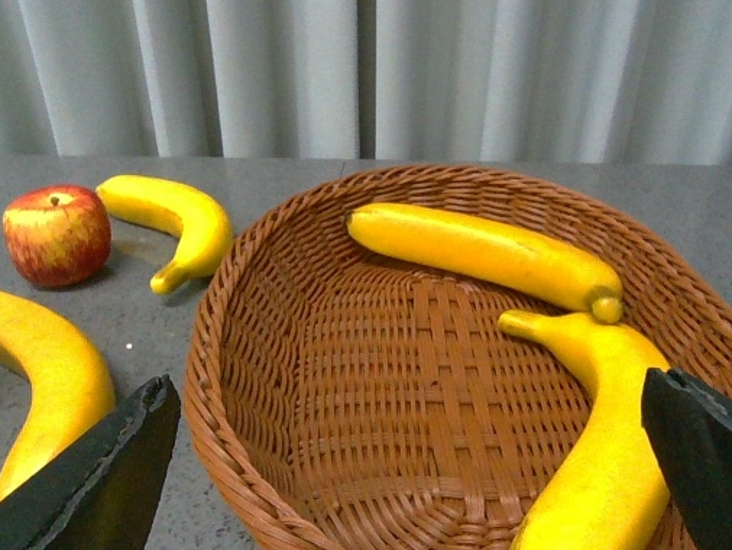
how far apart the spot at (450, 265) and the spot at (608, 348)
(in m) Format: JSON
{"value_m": 0.12}

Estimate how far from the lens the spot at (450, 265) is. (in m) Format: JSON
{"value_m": 0.39}

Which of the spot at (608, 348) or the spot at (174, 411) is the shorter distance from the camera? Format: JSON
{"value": "spot at (174, 411)"}

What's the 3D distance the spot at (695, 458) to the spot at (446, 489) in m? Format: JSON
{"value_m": 0.19}

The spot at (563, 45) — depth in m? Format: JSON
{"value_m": 0.61}

